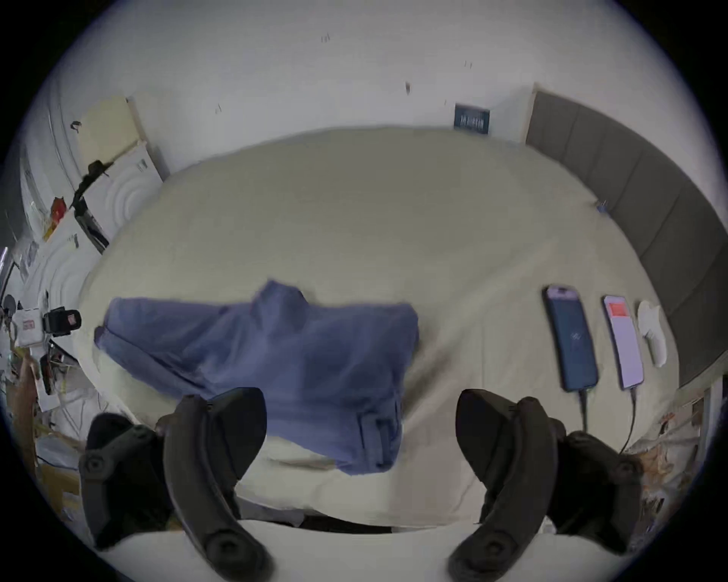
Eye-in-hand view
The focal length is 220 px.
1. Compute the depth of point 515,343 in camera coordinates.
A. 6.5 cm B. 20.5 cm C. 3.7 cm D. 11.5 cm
B.
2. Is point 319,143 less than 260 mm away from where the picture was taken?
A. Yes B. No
B.
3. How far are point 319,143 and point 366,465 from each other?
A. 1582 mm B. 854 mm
B.
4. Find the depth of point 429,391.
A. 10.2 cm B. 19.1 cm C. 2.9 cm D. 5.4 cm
B.
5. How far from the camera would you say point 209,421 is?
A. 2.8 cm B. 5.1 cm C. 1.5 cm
B.
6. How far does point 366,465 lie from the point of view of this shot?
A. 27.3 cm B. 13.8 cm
B.
